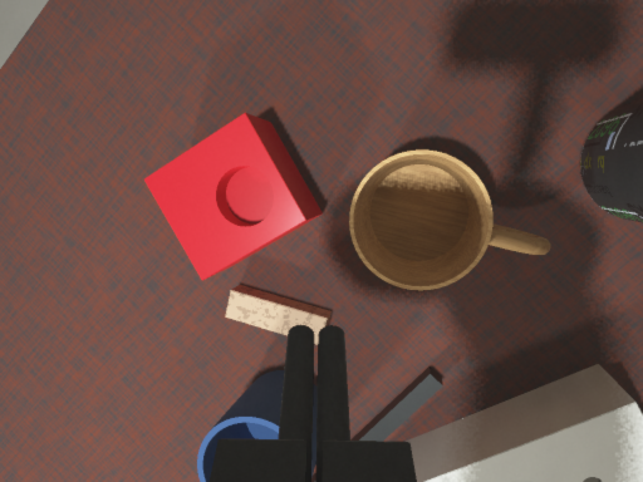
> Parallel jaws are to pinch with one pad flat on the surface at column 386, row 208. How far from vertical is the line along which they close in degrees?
around 0°
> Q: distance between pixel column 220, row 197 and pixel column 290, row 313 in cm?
around 9.4 centimeters
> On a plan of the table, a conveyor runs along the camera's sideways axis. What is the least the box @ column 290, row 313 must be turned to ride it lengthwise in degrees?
around 14°
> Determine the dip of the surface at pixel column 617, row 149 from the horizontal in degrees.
around 90°
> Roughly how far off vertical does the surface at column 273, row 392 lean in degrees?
around 2°
